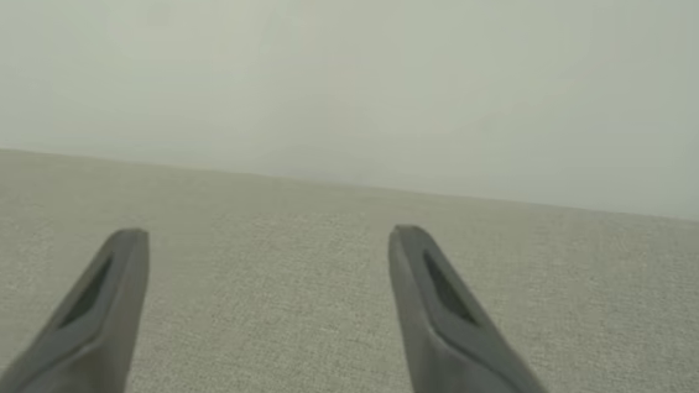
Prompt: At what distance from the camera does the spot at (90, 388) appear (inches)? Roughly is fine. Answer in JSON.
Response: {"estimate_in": 3}

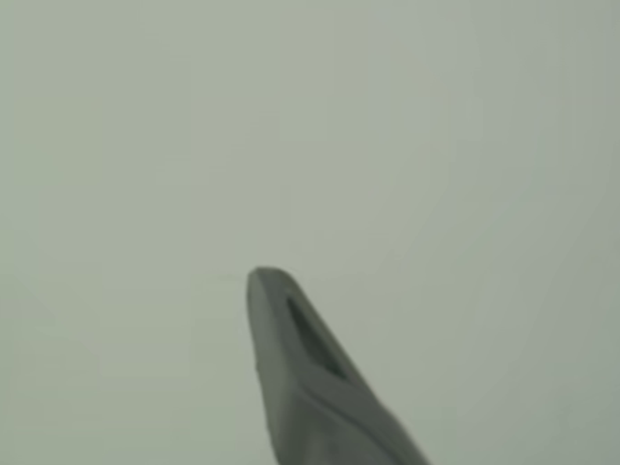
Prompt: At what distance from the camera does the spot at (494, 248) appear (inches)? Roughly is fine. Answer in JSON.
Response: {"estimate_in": 23}

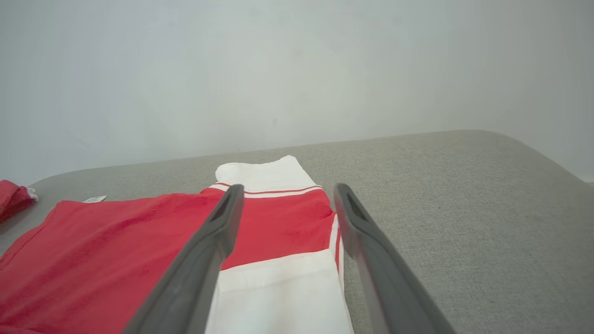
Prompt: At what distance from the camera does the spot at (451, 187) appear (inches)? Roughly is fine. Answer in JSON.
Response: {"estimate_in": 11}

